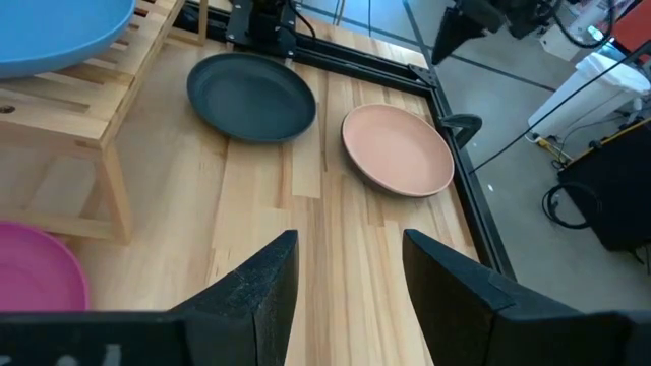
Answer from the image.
**What's the darker plate at <251, 98>'s width (inches)? Reply in plain English.**
To fit around the darker plate at <251, 98>, the fingers should spread 7.7 inches.

**depth of the blue plate at <57, 32>
Use inches. Reply in plain English.**
The estimated depth of the blue plate at <57, 32> from the camera is 9.6 inches.

